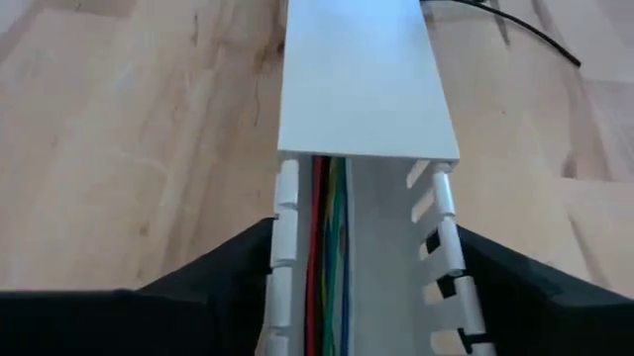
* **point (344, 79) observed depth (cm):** 9.7
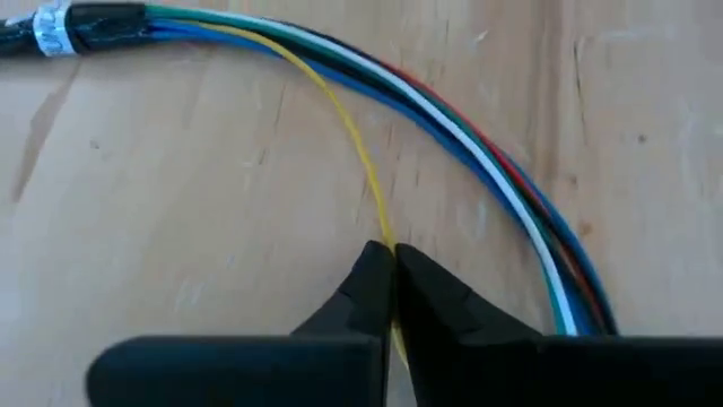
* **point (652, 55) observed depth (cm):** 13.5
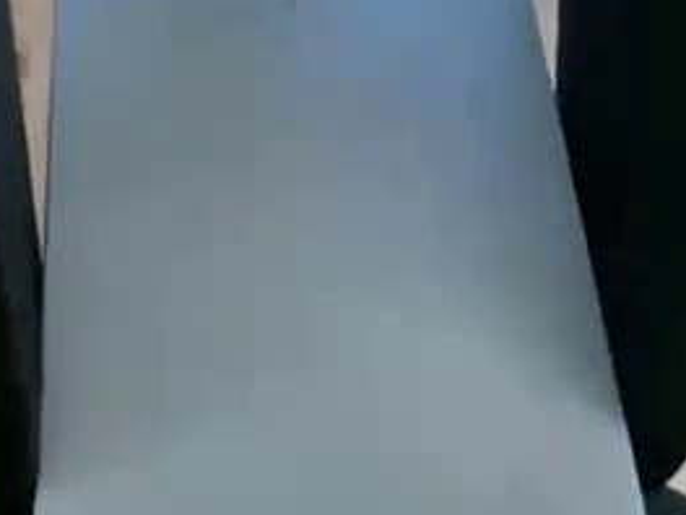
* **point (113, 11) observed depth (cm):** 8.6
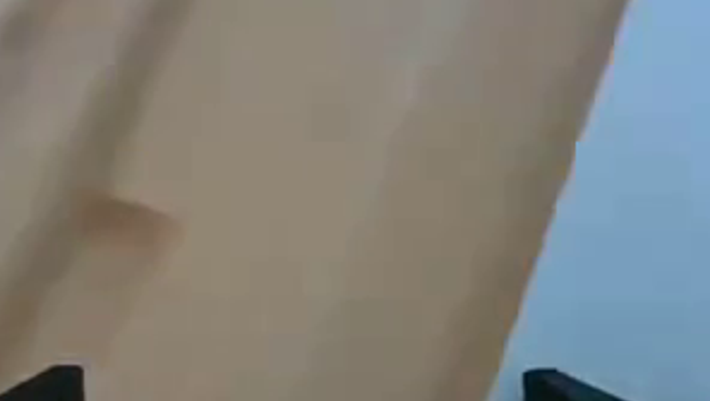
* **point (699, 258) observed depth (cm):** 14.1
